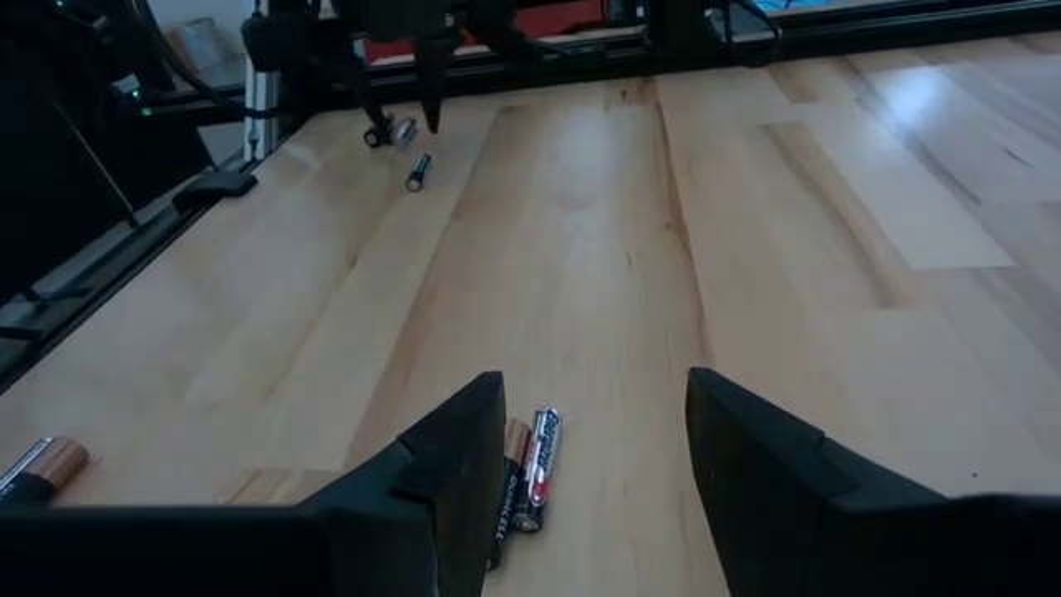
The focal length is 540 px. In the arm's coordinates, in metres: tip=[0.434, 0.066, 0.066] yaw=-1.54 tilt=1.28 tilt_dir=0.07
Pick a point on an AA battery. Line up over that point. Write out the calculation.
AA battery: pixel (53, 461)
Where the gripper would land: (613, 573)
Offset right in the picture ≈ -0.208 m
Offset up in the picture ≈ 0.050 m
Picture right, in the arm's axes = (cos(yaw), sin(yaw)) = (cos(-1.54), sin(-1.54)) = (0.031, -1.000)
Picture up, in the arm's axes = (-sin(yaw), cos(yaw)) = (1.000, 0.031)
Move = offset right * picture right + offset up * picture up = -0.208 * (0.031, -1.000) + 0.050 * (1.000, 0.031) = (0.044, 0.210) m
New position = tip + move = (0.434, 0.066) + (0.044, 0.210) = (0.478, 0.276) m
Length of the move = sqrt(0.044^2 + 0.210^2) = 0.215 m
Lined up to begin with (within 0.02 m)? 0.215 >= 0.02, so no
